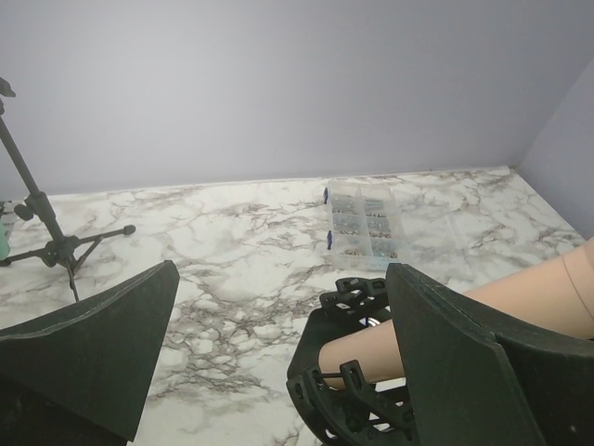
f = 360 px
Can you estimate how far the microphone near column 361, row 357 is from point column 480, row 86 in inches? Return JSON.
{"result_in": 29}
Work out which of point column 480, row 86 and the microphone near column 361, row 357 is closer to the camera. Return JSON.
{"result": "microphone near column 361, row 357"}
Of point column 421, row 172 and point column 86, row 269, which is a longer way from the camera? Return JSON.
{"result": "point column 421, row 172"}
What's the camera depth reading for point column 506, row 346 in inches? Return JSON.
{"result_in": 3}
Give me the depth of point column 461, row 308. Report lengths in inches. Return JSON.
{"result_in": 4}
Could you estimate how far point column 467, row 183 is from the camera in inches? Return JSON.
{"result_in": 34}
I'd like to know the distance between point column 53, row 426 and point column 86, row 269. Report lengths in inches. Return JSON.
{"result_in": 22}
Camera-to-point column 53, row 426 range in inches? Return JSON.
{"result_in": 3}
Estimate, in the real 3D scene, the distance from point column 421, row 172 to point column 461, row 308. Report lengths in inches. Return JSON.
{"result_in": 33}
